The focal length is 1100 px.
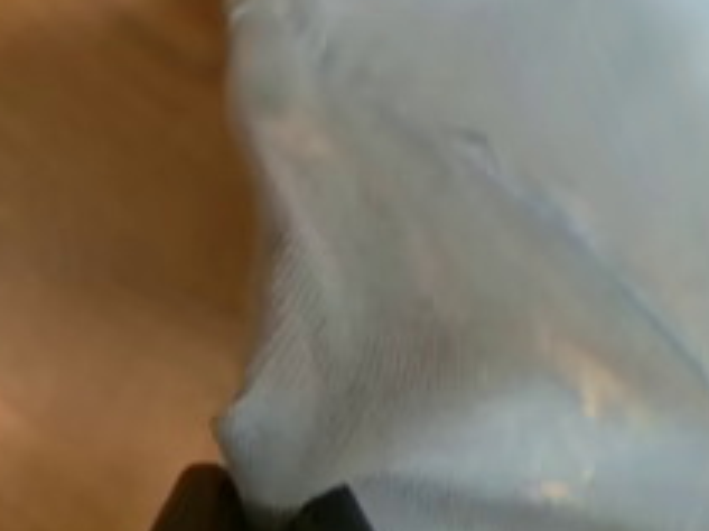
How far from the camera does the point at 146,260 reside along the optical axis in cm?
31.9

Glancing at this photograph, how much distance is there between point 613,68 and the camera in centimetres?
33.6

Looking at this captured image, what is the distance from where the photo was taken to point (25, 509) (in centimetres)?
32.9

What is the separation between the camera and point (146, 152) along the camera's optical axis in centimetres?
31.1

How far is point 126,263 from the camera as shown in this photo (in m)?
0.318

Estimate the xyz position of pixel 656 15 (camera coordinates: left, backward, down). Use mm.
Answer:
(-92, -336, -77)

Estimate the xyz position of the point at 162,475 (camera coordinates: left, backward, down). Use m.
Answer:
(0.059, -0.336, 0.063)

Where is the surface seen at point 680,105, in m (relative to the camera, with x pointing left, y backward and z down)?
(-0.101, -0.344, -0.050)

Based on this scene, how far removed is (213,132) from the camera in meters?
0.314

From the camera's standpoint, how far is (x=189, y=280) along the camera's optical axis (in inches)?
12.73

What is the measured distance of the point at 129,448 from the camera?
1.087 ft

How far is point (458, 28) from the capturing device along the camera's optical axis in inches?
12.46
